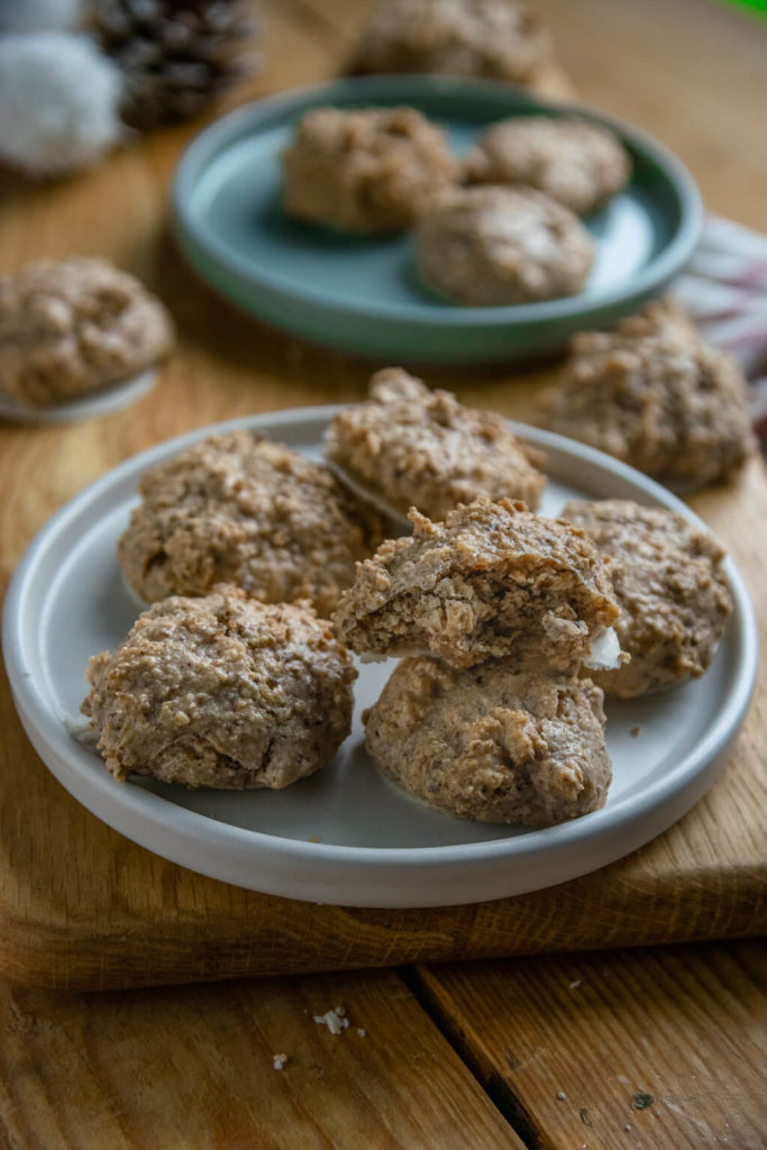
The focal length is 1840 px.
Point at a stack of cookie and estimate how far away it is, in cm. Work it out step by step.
Pixel: (487, 663)
Edge pixels: (460, 507), (520, 823)
Apparent size = √((520 − 460)² + (823 − 507)²) = 322 px
True size ≈ 6.9 cm
Distance = focal length × true size / apparent size = 1840 × 6.9 / 322 = 39.4 cm
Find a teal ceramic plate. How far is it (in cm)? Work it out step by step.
Pixel: (381, 270)
Edge pixels: (179, 219), (688, 251)
Apparent size = √((688 − 179)² + (251 − 219)²) = 510 px
True size ≈ 17.0 cm
Distance = focal length × true size / apparent size = 1840 × 17.0 / 510 = 61.3 cm
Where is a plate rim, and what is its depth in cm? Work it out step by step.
Pixel: (425, 313)
Edge pixels: (172, 189), (701, 230)
Apparent size = √((701 − 172)² + (230 − 189)²) = 531 px
True size ≈ 17.3 cm
Distance = focal length × true size / apparent size = 1840 × 17.3 / 531 = 59.9 cm
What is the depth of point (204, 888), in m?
0.399
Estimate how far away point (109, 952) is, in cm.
39.3
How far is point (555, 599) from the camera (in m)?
0.393
